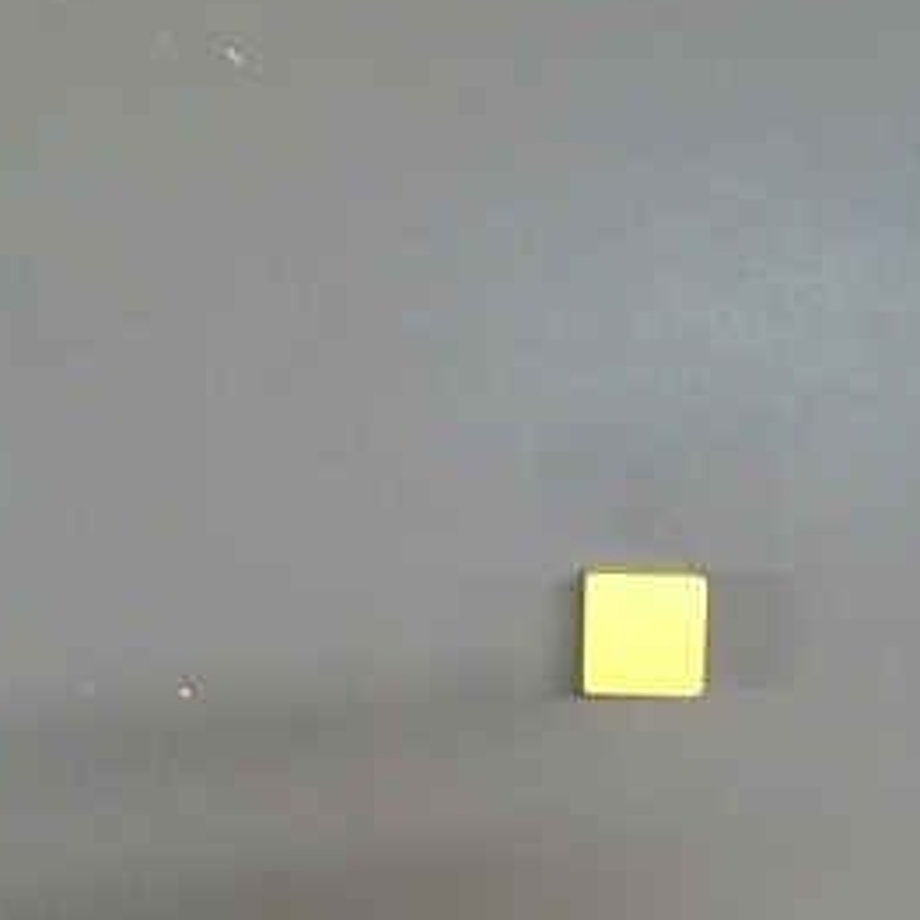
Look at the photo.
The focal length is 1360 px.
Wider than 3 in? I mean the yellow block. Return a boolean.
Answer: false
